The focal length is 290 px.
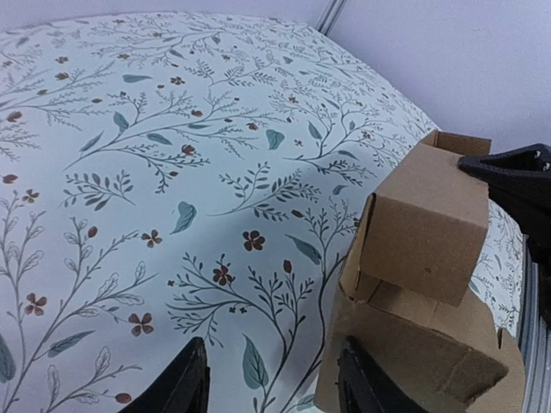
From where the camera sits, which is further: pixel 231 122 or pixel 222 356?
pixel 231 122

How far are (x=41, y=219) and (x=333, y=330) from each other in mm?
178

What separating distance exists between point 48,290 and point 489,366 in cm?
20.5

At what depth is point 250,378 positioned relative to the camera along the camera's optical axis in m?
0.142

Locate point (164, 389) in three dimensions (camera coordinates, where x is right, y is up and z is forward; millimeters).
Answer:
(-27, -47, 61)

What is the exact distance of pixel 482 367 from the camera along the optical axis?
0.071 metres

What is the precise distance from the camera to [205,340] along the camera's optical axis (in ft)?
0.482

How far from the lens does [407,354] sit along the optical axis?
0.083m

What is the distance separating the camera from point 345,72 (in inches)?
20.04

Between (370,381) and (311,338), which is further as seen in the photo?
(311,338)

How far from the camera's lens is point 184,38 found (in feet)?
1.194

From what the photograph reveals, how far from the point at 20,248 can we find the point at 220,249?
0.131m

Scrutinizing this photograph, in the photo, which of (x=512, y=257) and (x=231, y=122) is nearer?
(x=231, y=122)

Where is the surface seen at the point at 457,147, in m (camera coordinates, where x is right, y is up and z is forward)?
(0.173, 0.051, 0.235)

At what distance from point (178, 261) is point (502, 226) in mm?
501

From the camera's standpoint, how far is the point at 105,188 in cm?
17.9

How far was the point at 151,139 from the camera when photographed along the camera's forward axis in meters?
0.222

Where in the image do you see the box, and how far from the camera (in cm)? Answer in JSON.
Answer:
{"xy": [422, 366], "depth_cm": 8.2}
